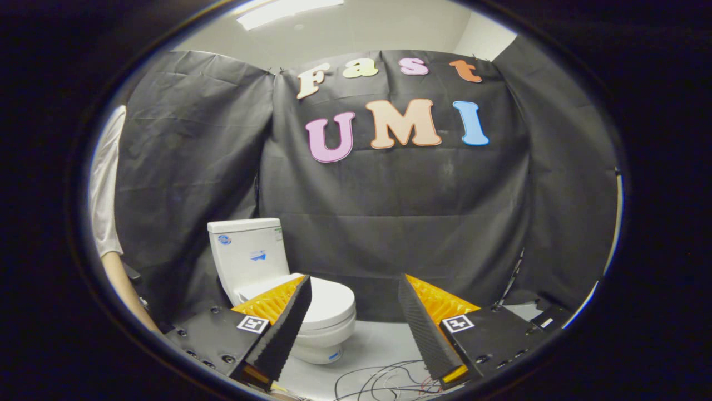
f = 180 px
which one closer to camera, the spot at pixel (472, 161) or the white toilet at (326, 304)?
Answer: The white toilet at (326, 304) is in front.
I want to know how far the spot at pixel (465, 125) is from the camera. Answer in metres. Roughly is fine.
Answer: Its depth is about 0.69 m.
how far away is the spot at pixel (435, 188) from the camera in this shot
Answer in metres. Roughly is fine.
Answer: Looks like 0.78 m.
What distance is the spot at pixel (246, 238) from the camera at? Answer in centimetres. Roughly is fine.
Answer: Roughly 67 cm from the viewpoint.
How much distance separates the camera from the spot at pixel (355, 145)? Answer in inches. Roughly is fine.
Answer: Depth: 34 in.
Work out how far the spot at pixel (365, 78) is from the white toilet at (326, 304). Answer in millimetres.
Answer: It's about 1260 mm.
